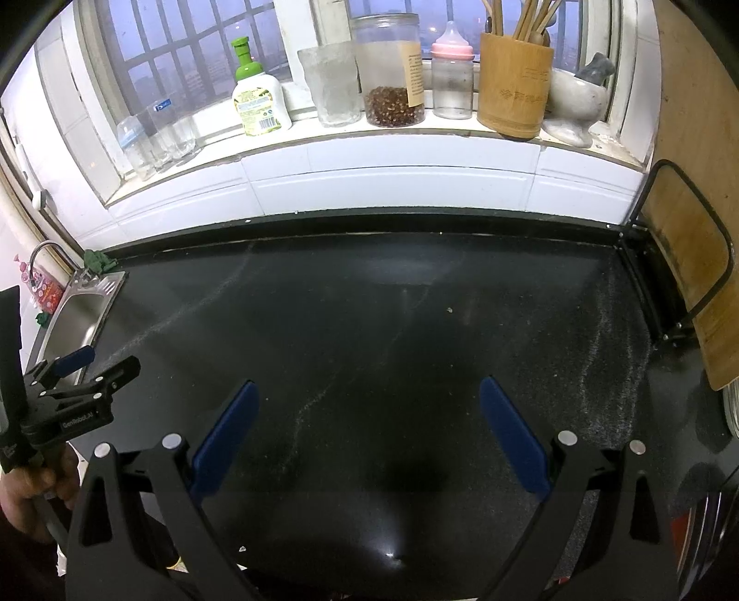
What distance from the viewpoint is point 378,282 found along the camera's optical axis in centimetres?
40.2

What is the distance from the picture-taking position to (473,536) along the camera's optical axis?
0.205 m

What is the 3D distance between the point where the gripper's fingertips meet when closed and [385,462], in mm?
192

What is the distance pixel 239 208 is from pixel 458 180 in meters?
0.376

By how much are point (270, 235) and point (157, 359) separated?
0.303m

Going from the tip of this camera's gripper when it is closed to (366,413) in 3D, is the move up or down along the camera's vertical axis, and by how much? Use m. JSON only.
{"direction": "down", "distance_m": 0.087}

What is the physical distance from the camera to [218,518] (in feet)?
0.760

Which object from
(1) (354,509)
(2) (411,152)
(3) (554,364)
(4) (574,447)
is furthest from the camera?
(2) (411,152)

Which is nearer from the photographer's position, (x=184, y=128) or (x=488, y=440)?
(x=488, y=440)

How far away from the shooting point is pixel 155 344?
0.387 meters

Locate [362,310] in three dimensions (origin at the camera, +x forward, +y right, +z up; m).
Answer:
(0.379, -0.013, -0.010)

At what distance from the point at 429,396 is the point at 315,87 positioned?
1.390 ft

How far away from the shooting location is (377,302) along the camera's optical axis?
0.383 metres

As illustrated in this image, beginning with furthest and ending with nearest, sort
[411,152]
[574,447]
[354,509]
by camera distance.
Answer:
1. [411,152]
2. [354,509]
3. [574,447]

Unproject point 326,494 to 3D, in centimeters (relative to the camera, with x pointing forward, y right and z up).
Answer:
(25.2, -4.9, -20.6)

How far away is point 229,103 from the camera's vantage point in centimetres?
34.9

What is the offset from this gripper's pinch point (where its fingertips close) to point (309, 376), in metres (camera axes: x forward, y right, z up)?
(0.204, -0.077, -0.054)

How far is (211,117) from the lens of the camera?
367 mm

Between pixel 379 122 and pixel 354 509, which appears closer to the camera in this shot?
pixel 354 509

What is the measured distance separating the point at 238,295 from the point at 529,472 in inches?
17.57

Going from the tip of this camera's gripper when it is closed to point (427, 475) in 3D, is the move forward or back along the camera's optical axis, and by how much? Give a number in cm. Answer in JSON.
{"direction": "forward", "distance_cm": 12.4}

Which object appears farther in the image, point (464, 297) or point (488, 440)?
point (464, 297)

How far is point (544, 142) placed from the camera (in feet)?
0.958

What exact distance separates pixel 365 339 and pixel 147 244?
59.3 centimetres

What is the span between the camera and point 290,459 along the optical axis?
277 mm

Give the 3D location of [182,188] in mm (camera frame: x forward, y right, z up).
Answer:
(410, -353, 213)

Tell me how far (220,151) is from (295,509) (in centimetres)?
52.8
